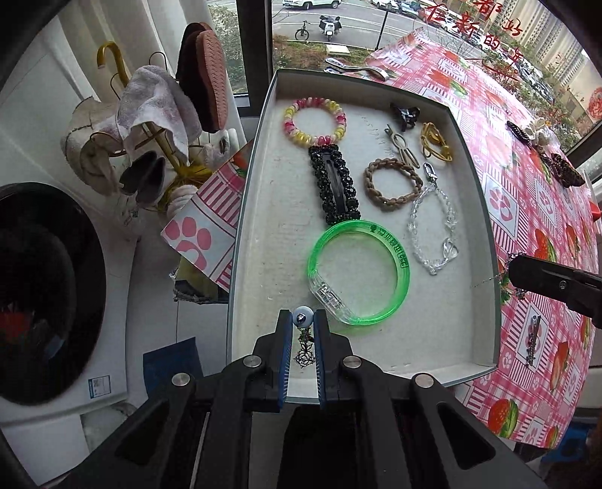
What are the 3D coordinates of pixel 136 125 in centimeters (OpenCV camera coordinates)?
(-26.0, -20.5, 24.8)

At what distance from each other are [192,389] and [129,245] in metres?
0.871

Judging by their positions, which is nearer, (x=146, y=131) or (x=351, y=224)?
(x=351, y=224)

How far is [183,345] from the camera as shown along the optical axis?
2.137ft

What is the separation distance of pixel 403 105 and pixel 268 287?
0.253 m

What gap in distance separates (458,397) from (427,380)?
0.164 meters

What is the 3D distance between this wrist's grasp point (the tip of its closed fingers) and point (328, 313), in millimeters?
41

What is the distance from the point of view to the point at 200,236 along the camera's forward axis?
0.572ft

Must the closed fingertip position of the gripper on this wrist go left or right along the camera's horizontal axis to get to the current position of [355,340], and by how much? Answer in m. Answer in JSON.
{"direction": "right", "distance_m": 0.039}

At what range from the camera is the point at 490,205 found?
0.210 meters

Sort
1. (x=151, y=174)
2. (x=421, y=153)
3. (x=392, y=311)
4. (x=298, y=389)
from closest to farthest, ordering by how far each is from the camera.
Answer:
(x=298, y=389) → (x=392, y=311) → (x=421, y=153) → (x=151, y=174)

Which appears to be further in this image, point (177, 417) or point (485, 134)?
point (485, 134)

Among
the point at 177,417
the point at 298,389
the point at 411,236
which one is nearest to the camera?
the point at 177,417

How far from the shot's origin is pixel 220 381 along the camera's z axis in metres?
0.068

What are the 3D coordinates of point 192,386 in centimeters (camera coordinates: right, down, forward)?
(-3.8, 4.4, 6.3)

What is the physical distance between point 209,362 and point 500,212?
822mm

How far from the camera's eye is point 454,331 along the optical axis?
167 mm

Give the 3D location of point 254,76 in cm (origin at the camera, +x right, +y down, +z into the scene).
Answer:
(-15.9, -59.1, 57.7)

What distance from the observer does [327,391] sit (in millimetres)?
70

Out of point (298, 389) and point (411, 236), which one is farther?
point (411, 236)

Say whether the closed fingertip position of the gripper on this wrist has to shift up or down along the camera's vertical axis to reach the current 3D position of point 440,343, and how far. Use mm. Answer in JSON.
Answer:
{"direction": "down", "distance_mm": 39}

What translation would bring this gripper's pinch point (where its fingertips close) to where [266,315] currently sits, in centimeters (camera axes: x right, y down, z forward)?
(-2.7, 0.7, 3.3)

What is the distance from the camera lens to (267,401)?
66 millimetres

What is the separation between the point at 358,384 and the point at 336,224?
0.126 meters

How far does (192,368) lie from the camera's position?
0.630m

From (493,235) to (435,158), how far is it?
0.356 feet

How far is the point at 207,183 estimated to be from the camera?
0.175 m
